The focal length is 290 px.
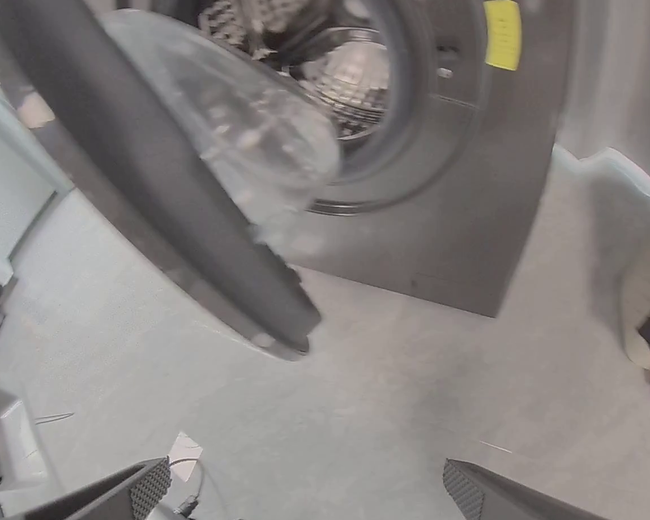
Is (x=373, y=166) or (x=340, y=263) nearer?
(x=373, y=166)

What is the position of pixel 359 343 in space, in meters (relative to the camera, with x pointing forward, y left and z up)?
(0.590, -0.073, -0.169)

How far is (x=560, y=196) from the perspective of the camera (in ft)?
2.106

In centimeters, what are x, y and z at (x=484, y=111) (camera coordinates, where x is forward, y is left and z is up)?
(24.2, -14.2, 13.7)

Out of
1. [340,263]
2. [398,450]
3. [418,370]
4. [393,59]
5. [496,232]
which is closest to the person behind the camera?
[393,59]

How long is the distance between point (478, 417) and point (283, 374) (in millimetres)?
397

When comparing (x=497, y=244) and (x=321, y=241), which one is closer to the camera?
(x=497, y=244)

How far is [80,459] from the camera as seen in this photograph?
2.012ft

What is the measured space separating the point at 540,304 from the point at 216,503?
782 millimetres

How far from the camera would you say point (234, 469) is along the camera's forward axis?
0.496 metres

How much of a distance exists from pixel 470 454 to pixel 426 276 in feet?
1.032

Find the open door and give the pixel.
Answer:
(141,151)

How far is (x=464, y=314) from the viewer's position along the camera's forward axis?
556mm

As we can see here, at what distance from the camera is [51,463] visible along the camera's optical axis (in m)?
0.634

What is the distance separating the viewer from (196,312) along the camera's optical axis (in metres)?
0.799

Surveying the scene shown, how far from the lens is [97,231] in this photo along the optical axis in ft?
4.863

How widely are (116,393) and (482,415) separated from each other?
98.0 cm

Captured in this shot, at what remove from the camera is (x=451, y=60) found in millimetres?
222
